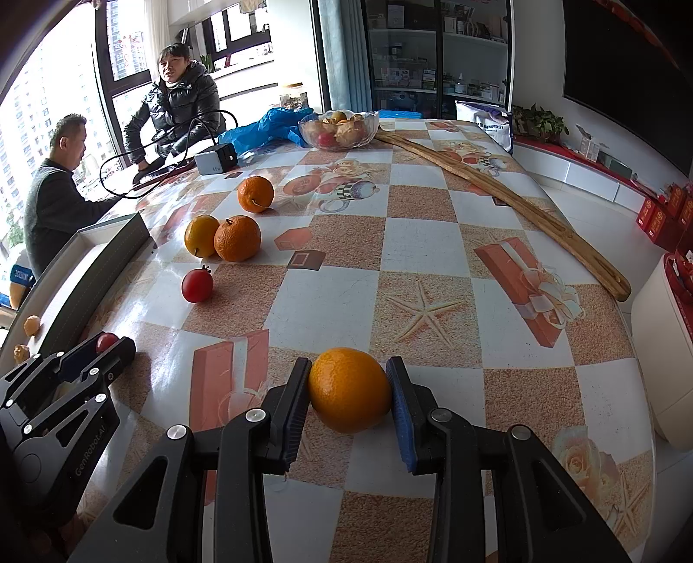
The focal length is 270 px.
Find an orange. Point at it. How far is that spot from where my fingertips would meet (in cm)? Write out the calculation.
Where the fingertips would meet: at (351, 369), depth ≈ 12.9 cm
Orange: at (347, 383), depth ≈ 9.3 cm
Ahead = object depth - fingertip depth = 9.3 - 12.9 = -3.6 cm
Right of the fingertips ≈ -0.2 cm
Down from the fingertips ≈ -0.5 cm
Distance = sqrt(ahead^2 + right^2 + down^2) = sqrt((-3.6)^2 + (-0.2)^2 + (-0.5)^2) = 3.6 cm
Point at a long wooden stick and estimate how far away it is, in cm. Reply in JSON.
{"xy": [564, 235], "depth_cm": 16.9}
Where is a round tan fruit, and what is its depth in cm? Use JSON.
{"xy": [200, 229], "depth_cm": 18.5}
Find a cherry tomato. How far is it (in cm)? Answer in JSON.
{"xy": [195, 288], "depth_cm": 16.0}
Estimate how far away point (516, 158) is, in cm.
133.7
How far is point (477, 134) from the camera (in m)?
0.39
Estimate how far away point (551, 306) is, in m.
0.14
